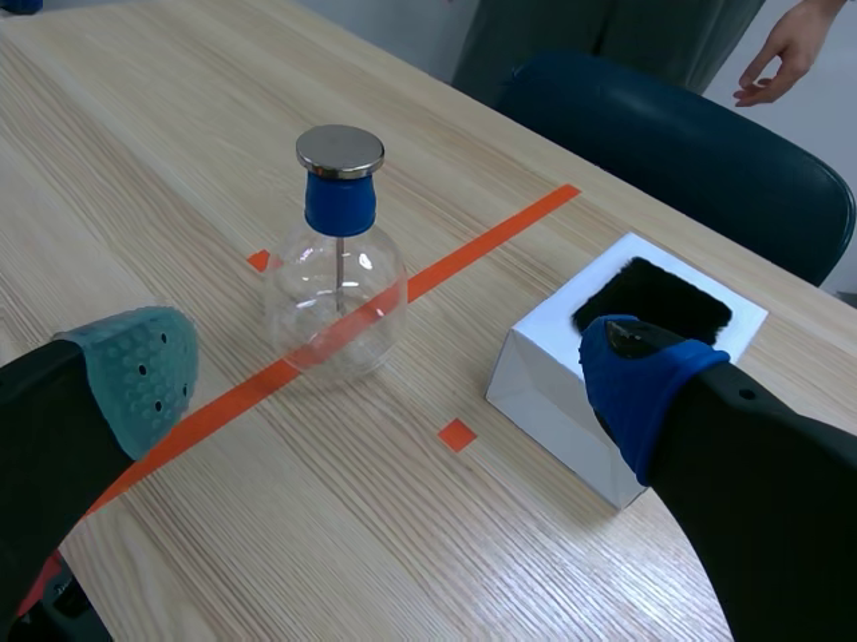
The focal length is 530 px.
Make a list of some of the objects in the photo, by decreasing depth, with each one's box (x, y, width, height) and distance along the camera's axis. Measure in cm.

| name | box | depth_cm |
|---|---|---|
| dark blue chair | [498, 52, 358, 233] | 58.2 |
| black brush | [572, 257, 160, 88] | 34.9 |
| white box | [486, 234, 281, 274] | 32.2 |
| clear glass bottle | [265, 126, 142, 254] | 30.3 |

